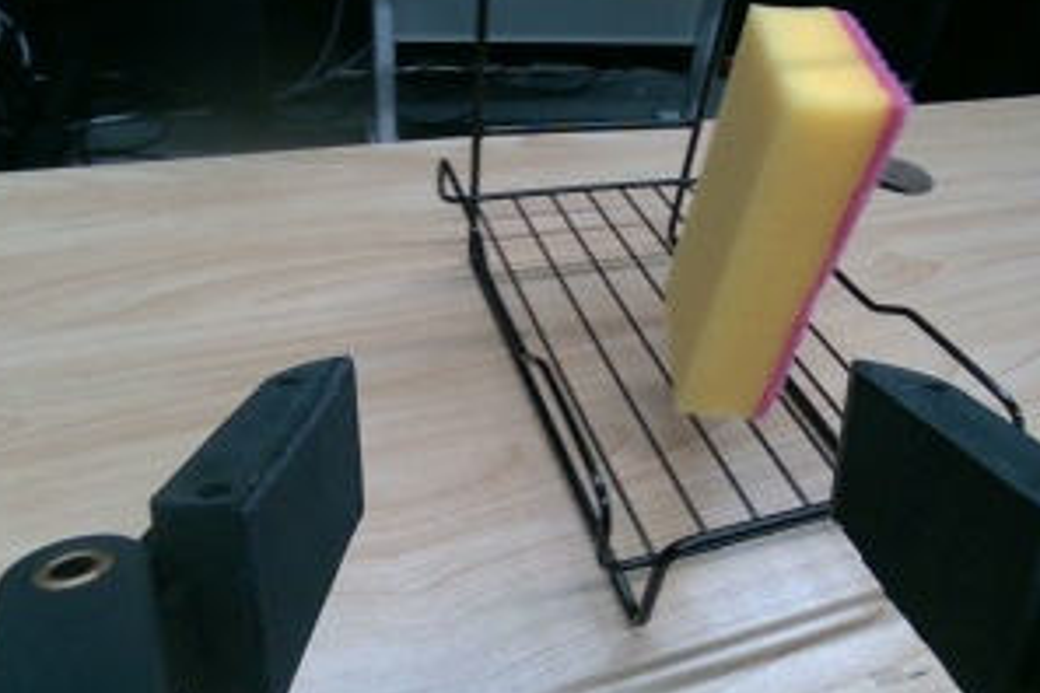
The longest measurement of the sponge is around 12cm.
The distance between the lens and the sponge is 18cm.
